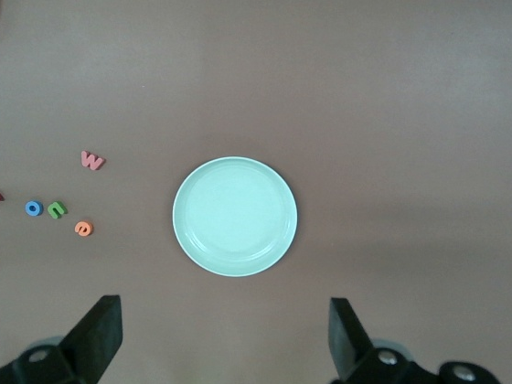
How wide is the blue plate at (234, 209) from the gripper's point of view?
~19.8 centimetres
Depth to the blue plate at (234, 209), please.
~58.0 centimetres
